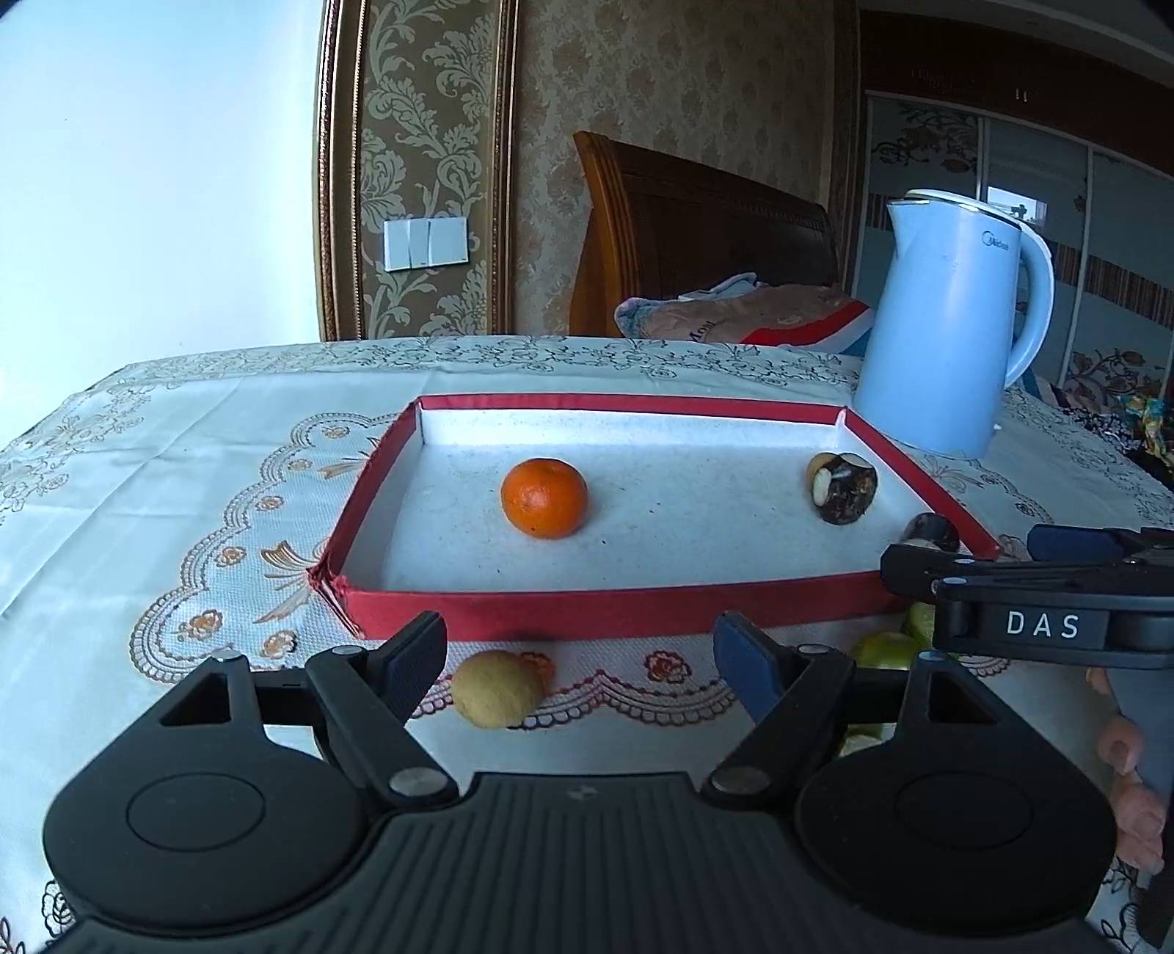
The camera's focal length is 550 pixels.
To grasp the tangerine at x=544, y=494, what opening width is needed? The true width of the tangerine at x=544, y=494 is 0.043 m.
I'm trying to tell which is farther from the camera, the wooden headboard or the tangerine at x=544, y=494. Seen from the camera, of the wooden headboard and the tangerine at x=544, y=494 the further one is the wooden headboard.
